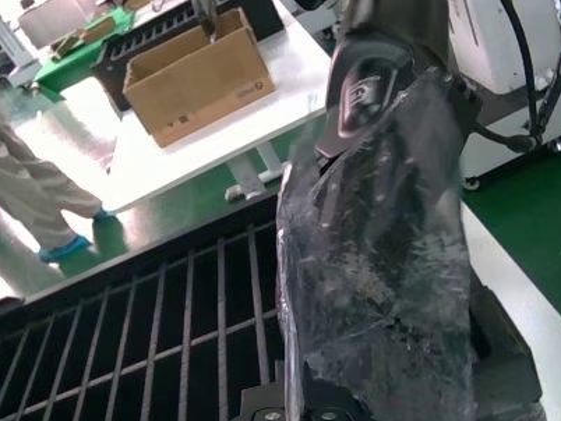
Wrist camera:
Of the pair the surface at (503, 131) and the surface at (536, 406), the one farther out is the surface at (503, 131).
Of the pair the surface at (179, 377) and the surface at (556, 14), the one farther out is the surface at (556, 14).
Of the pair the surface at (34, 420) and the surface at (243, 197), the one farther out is the surface at (243, 197).
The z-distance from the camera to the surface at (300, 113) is 1100mm.
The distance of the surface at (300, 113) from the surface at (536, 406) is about 806mm.
